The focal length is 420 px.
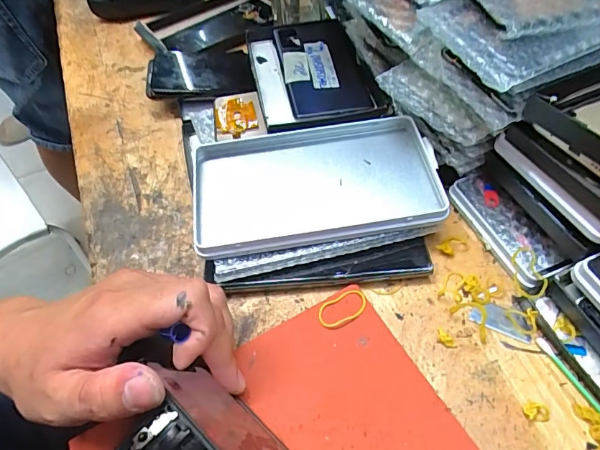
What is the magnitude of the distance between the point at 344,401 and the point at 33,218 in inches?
27.53

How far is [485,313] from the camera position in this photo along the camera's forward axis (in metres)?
0.289

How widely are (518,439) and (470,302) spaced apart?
0.085 m

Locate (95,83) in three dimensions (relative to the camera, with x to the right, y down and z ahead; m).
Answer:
(-0.226, -0.156, 0.467)

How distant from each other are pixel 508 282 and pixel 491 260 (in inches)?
0.81

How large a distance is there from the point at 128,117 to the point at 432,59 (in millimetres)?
301

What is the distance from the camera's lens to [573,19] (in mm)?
237

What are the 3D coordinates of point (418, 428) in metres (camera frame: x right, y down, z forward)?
(0.069, 0.118, 0.247)

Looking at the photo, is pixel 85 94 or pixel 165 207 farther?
pixel 85 94

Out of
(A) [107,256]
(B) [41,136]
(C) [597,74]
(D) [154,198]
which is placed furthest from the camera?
(B) [41,136]

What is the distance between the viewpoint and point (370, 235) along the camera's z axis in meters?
0.301

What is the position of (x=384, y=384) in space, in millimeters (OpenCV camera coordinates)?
(52, 98, 262)

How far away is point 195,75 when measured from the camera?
424mm

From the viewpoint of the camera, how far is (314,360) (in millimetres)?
275

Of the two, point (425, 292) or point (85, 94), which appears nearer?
point (425, 292)

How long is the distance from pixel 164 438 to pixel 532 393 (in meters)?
0.223

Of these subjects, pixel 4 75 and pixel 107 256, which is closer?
pixel 107 256

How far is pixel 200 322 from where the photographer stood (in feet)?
0.716

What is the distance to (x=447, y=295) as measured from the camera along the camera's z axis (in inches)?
11.71

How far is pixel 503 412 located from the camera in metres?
0.253

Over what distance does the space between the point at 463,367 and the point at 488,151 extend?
15.1 cm

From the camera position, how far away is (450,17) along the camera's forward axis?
0.256 metres

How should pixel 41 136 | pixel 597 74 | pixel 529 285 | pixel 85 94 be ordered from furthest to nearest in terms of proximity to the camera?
pixel 41 136
pixel 85 94
pixel 529 285
pixel 597 74
